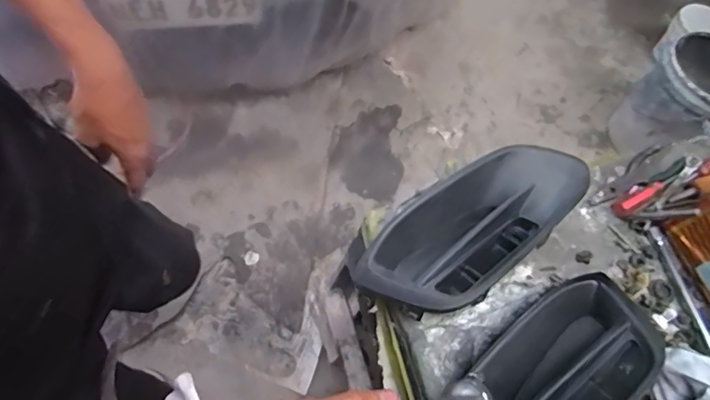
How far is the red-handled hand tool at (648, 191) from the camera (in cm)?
68.3
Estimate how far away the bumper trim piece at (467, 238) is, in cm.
58.2
